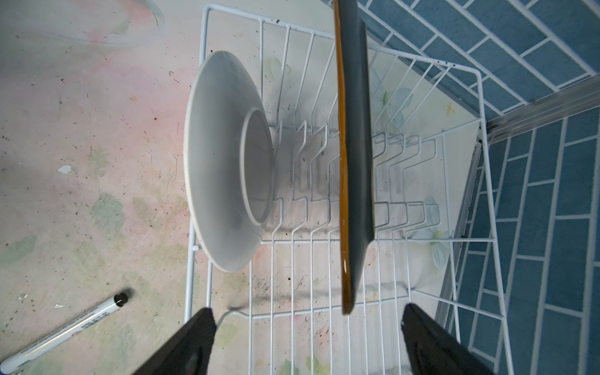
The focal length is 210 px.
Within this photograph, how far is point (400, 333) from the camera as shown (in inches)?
12.91

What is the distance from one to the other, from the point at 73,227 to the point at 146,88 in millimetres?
174

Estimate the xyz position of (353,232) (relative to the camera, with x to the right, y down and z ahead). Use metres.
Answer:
(0.022, 0.016, 0.097)

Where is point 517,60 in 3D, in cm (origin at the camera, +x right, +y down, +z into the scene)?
(35.2, -21.2, 35.1)

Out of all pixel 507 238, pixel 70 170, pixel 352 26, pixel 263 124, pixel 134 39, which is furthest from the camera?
pixel 507 238

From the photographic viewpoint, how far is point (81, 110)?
0.819 feet

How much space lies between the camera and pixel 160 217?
259mm

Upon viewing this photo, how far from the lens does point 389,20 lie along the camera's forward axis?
14.75 inches

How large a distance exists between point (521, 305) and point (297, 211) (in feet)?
1.182

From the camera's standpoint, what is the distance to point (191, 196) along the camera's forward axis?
0.399ft

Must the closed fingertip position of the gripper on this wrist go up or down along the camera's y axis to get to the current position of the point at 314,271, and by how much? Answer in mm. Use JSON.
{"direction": "down", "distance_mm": 50}

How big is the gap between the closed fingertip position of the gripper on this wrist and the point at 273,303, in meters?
0.205

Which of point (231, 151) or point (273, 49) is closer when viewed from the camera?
point (231, 151)

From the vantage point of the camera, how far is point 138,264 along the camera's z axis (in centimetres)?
24.7

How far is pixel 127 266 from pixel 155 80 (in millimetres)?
220

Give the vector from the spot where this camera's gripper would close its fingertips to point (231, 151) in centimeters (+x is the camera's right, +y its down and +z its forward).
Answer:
(-5.2, -8.0, 5.8)

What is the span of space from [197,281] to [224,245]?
14.2cm

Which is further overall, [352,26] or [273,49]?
[273,49]

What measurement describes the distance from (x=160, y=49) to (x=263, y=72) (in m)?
0.136

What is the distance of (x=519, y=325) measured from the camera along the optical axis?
1.014 feet

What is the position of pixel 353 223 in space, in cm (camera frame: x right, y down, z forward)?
(2.2, 1.2, 9.7)

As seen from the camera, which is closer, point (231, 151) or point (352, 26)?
point (352, 26)

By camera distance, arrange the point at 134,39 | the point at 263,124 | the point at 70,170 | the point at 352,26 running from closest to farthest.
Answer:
the point at 352,26
the point at 263,124
the point at 70,170
the point at 134,39

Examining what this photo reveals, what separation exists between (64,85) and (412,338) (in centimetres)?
40.5

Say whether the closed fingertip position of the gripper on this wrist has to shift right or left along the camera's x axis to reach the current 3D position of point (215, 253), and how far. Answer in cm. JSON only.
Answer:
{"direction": "left", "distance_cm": 6.2}

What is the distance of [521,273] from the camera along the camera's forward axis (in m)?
0.333

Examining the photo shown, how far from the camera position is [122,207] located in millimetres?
249
